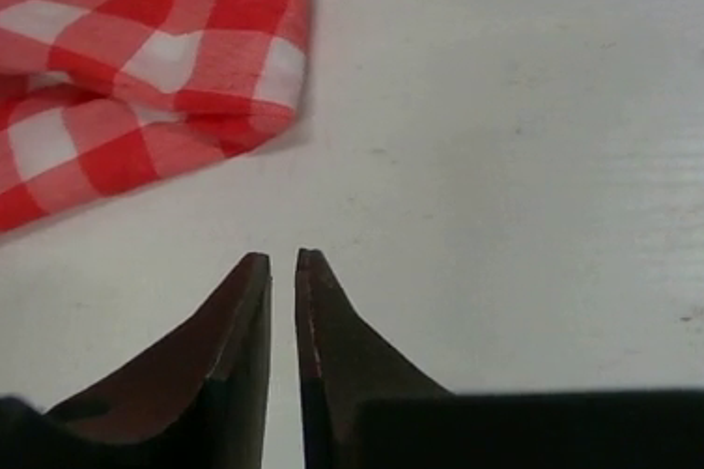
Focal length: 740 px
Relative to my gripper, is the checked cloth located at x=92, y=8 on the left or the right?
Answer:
left
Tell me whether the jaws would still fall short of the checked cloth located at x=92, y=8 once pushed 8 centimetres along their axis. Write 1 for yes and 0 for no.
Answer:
1
